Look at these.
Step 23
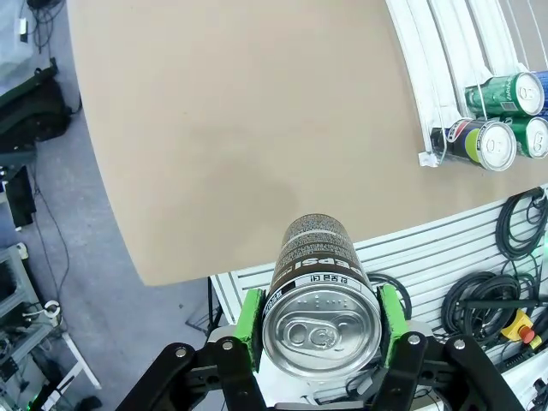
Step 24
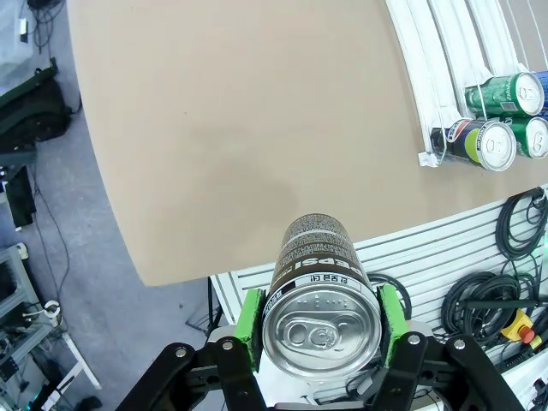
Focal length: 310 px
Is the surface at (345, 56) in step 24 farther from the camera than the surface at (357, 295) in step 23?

yes

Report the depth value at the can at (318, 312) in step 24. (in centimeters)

11.5cm

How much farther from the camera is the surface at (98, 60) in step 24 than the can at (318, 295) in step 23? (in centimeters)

29.1cm

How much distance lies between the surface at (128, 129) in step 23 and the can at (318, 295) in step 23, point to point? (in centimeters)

42.7cm

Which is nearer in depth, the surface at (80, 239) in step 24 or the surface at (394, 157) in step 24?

the surface at (394, 157) in step 24

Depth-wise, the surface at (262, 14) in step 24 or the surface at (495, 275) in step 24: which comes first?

the surface at (262, 14) in step 24

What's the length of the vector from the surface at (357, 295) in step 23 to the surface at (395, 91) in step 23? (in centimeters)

37.2cm

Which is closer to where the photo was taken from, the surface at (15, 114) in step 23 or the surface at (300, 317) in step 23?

the surface at (300, 317) in step 23

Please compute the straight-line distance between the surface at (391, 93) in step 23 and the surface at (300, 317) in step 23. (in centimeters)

38.1cm

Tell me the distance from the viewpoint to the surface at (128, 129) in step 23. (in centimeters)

43.2cm

